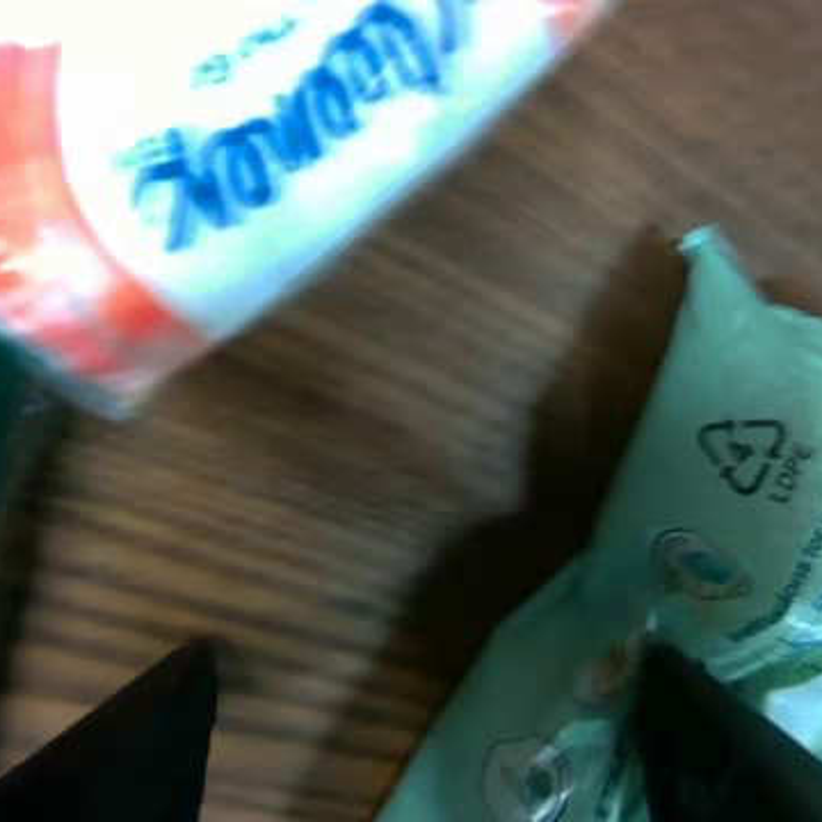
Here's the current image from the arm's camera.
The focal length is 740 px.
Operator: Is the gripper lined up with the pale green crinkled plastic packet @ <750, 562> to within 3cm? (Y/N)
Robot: N
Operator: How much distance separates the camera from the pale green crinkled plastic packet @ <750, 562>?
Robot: 9.3cm
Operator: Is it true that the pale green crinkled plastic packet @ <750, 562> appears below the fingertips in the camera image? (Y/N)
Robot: N
